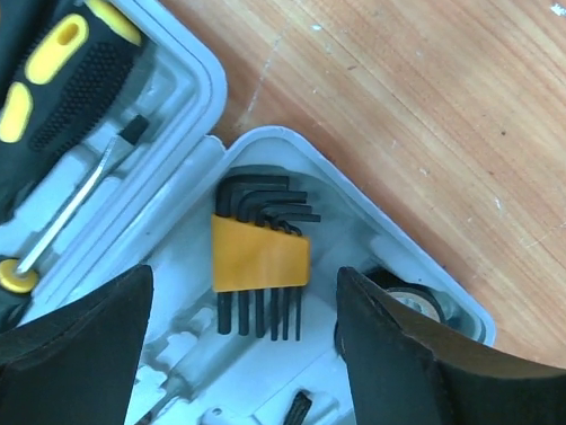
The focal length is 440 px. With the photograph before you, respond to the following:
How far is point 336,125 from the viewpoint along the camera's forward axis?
0.156 meters

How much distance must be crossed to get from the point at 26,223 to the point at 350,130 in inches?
4.56

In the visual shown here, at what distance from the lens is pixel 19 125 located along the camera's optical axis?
0.123 meters

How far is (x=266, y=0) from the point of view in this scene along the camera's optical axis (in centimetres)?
14.0

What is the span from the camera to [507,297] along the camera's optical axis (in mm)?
184

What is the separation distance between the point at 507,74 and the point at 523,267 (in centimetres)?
7.7

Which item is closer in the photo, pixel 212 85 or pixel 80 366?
pixel 80 366

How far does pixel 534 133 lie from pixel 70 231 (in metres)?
0.166

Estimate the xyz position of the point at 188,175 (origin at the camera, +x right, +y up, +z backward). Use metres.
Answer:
(-0.029, 0.012, -0.135)

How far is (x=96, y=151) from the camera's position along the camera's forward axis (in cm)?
14.0

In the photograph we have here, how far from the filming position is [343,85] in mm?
151

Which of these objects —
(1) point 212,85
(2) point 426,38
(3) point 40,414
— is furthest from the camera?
(2) point 426,38

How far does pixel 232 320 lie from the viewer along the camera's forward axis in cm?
16.6

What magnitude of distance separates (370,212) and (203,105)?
2.51 inches

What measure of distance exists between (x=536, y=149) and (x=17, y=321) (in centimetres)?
19.7

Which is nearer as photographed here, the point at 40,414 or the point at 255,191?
the point at 40,414

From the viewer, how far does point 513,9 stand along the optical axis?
14.6 centimetres

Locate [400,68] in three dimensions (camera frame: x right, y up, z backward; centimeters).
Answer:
(3.9, 4.9, -15.0)

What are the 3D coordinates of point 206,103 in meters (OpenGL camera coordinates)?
(-0.022, 0.032, -0.128)

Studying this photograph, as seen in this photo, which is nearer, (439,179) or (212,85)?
(212,85)

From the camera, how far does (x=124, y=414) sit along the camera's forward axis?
0.386ft

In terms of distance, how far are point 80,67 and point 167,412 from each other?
0.135 m

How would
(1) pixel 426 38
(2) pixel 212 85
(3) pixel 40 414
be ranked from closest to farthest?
(3) pixel 40 414, (2) pixel 212 85, (1) pixel 426 38
